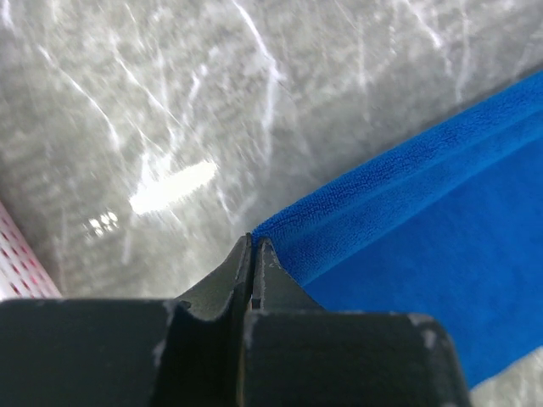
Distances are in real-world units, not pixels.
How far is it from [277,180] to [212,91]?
0.257ft

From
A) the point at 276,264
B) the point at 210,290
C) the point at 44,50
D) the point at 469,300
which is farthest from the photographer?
the point at 469,300

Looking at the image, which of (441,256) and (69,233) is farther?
(441,256)

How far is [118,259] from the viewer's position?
23.9 centimetres

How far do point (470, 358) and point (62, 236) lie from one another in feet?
1.09

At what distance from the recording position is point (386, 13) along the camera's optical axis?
0.805 ft

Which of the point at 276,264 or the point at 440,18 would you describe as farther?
the point at 440,18

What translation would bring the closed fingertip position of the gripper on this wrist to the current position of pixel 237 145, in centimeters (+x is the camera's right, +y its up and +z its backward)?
(-1.8, 6.1, -9.2)

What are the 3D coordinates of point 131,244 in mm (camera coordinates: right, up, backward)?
(-101, -28, -239)

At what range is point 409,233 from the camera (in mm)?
267

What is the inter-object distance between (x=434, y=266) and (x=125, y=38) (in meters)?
0.29

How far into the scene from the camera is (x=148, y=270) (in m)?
0.24

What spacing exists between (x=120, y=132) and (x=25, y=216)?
0.290 feet

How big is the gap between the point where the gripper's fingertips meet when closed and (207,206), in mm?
103

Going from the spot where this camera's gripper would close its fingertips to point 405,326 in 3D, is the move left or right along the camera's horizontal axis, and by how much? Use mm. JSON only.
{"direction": "right", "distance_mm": 19}

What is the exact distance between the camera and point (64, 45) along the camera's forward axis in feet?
0.73

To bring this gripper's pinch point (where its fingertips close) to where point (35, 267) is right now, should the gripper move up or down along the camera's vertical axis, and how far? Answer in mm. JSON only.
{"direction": "down", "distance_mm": 24}

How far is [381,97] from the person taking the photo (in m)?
0.25

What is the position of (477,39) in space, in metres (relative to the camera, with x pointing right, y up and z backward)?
(0.161, 0.129, -0.255)

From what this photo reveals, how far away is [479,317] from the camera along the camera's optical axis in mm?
272

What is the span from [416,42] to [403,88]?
0.117ft

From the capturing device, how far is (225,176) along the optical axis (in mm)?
243

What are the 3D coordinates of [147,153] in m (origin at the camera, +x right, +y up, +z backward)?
(-0.087, 0.037, -0.235)

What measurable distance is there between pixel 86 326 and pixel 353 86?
25.1cm

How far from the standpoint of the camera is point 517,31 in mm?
258

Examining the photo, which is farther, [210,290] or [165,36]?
[165,36]

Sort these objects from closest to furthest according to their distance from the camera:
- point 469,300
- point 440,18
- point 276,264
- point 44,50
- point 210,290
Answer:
point 210,290 → point 276,264 → point 44,50 → point 440,18 → point 469,300
